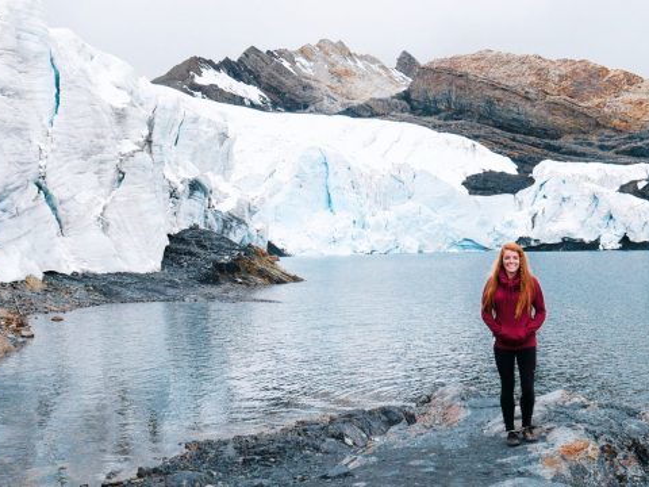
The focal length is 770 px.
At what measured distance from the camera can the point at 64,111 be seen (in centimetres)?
3816

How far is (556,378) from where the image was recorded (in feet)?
60.2

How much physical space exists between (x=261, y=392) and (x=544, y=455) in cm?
994

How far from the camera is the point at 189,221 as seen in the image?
5158 cm

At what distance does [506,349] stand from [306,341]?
1715cm

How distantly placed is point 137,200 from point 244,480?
33.0 meters

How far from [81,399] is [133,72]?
36111 mm

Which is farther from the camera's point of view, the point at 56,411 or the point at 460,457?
the point at 56,411

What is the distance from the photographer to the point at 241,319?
30.1 m

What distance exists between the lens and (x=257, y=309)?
34.1m

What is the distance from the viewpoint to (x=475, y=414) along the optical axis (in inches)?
375

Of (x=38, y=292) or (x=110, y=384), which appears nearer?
(x=110, y=384)

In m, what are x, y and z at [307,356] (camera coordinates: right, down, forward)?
(-0.48, 3.18, 21.72)

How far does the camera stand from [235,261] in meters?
46.1

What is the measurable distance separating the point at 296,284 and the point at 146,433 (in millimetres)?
36526

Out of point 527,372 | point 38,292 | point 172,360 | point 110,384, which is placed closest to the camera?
point 527,372

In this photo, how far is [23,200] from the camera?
33.2 metres

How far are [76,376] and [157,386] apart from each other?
7.10 feet

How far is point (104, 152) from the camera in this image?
39403mm

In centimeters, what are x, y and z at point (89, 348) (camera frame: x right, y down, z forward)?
(-661, 295, 2178)

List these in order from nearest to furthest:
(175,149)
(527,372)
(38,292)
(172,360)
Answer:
(527,372) < (172,360) < (38,292) < (175,149)

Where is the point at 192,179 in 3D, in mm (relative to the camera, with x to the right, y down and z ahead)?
(-8841, -4306, 51797)

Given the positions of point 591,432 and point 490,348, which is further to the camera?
point 490,348
